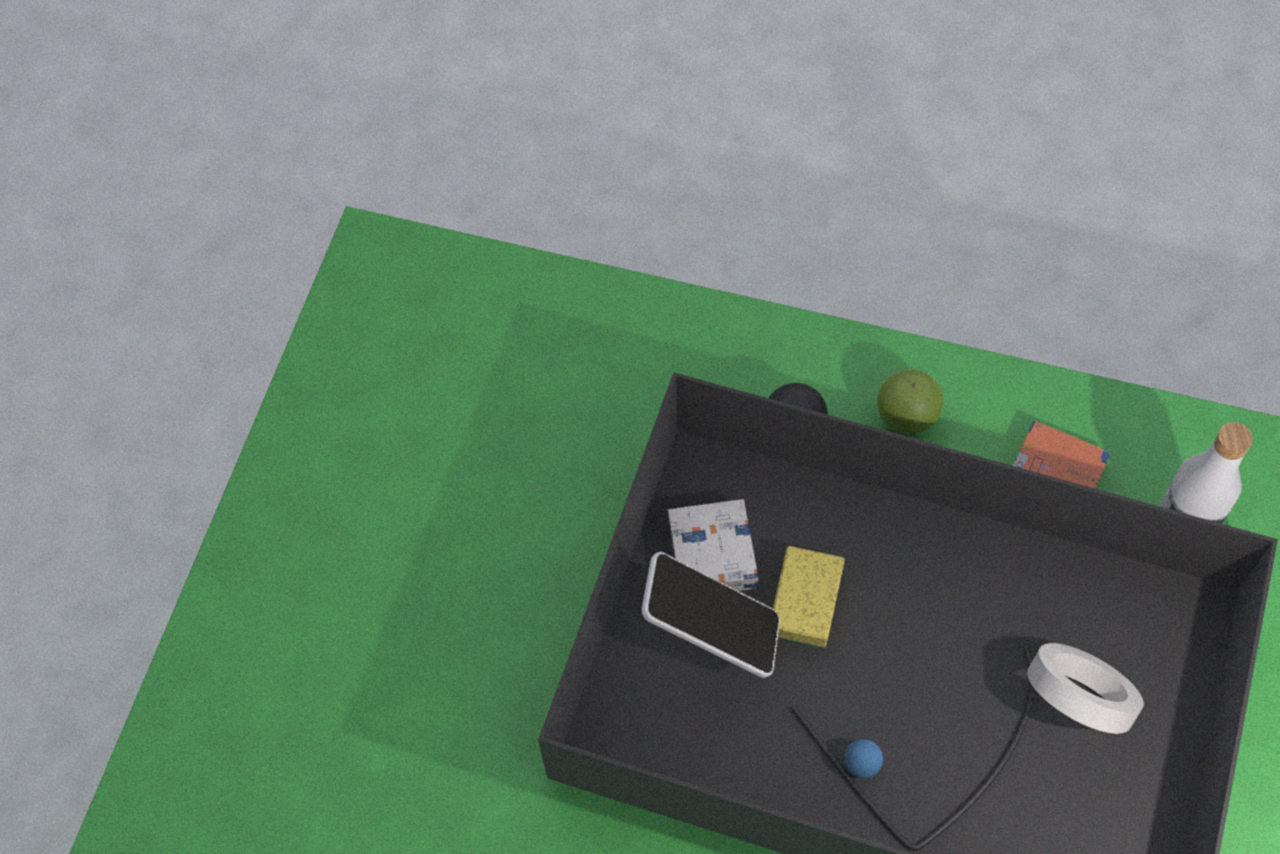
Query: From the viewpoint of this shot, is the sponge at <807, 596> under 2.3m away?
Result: yes
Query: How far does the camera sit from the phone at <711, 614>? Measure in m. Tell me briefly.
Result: Roughly 1.72m.
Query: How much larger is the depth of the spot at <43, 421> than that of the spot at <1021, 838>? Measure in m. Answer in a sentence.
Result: Depth difference is 0.93m.
